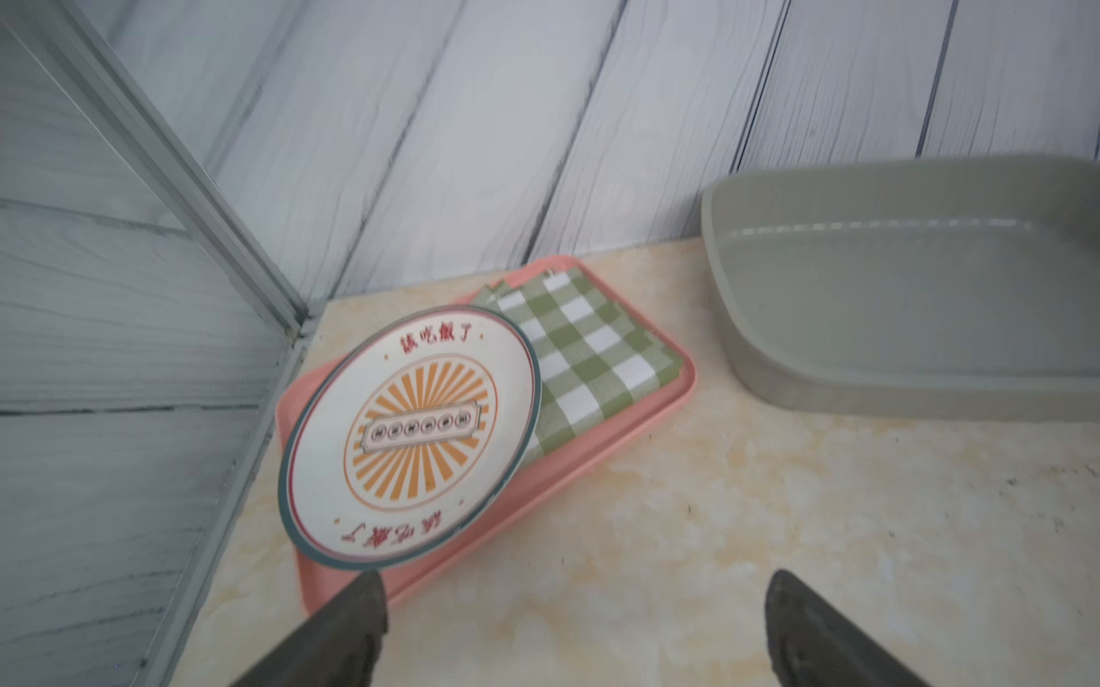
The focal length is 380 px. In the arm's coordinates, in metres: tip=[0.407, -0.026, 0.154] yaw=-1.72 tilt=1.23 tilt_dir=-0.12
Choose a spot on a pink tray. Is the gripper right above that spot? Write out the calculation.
Pink tray: at (570, 461)
Spot straight below the gripper: (588, 668)
Error right in the image ≈ -0.006 m
Error up in the image ≈ 0.105 m
Image right, in the arm's axes = (cos(yaw), sin(yaw)) = (cos(-1.72), sin(-1.72)) = (-0.149, -0.989)
Image up, in the arm's axes = (-sin(yaw), cos(yaw)) = (0.989, -0.149)
Move = error right × image right + error up × image up = -0.006 × (-0.149, -0.989) + 0.105 × (0.989, -0.149) = (0.105, -0.010) m
Target = tip + move = (0.407, -0.026) + (0.105, -0.010) = (0.512, -0.036) m
Distance to move = √(0.105² + (-0.010)²) = 0.105 m
Lined up (within 0.02 m)? 0.105 ≥ 0.02, so no
